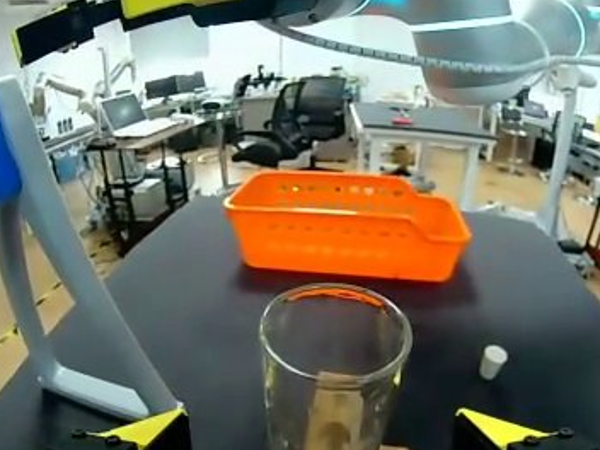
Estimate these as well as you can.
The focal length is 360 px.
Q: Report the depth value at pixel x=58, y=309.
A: 162.9 cm.
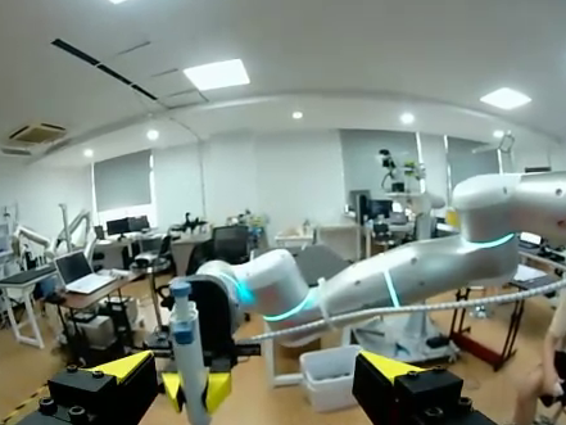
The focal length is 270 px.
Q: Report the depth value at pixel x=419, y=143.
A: 499.8 cm.
